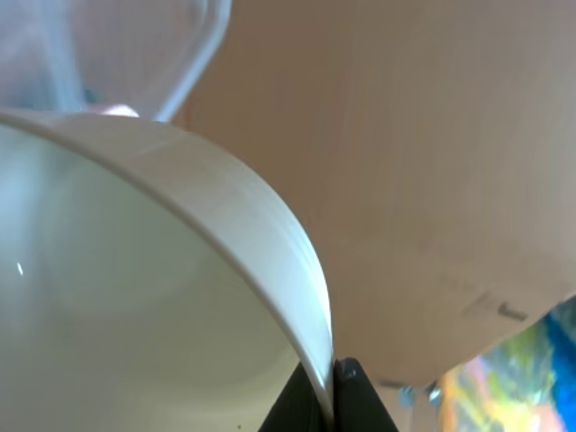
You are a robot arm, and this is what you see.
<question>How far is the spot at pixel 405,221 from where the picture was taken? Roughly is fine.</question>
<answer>74 cm</answer>
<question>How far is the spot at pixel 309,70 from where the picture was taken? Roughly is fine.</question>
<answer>56 cm</answer>
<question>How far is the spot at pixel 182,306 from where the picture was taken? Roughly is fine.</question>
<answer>14 cm</answer>
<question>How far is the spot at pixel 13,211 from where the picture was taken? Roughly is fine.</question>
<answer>13 cm</answer>
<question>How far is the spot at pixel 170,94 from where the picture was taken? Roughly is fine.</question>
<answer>27 cm</answer>
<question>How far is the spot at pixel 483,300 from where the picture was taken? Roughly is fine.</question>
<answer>88 cm</answer>
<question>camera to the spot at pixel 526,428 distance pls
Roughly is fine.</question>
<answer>147 cm</answer>
